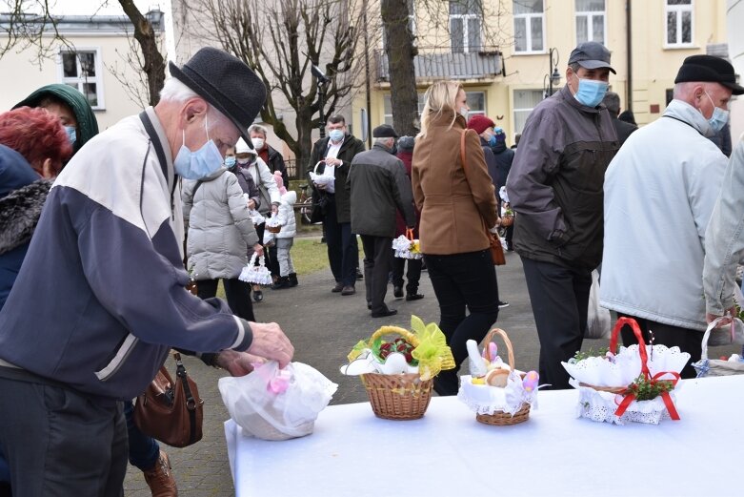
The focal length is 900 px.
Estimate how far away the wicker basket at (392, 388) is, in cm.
314.3
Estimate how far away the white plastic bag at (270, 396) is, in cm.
297.5
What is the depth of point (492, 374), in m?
3.055
